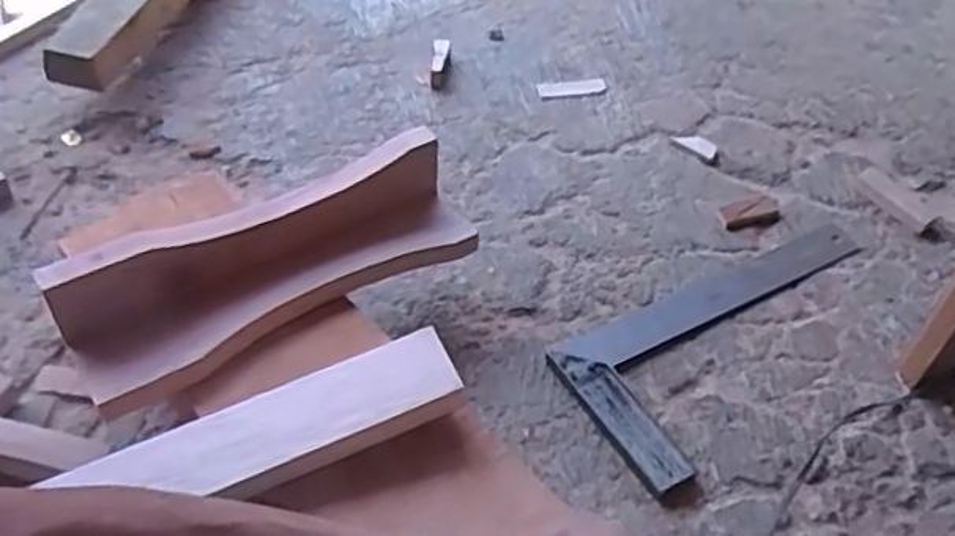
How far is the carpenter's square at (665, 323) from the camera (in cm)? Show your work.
Edges: (600, 431), (848, 235)
True span ≈ 28.2 cm
Apparent span = sqrt((848 - 600)^2 + (431 - 235)^2) = 316 px
Focal length ≈ 890 px
Depth = focal length * true span / apparent span = 890 * 28.2 / 316 = 79.4 cm
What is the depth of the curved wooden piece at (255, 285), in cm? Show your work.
Edges: (69, 346), (443, 201)
True span ≈ 31.6 cm
Apparent span = sqrt((443 - 69)^2 + (346 - 201)^2) = 401 px
Depth = focal length * true span / apparent span = 890 * 31.6 / 401 = 70.1 cm
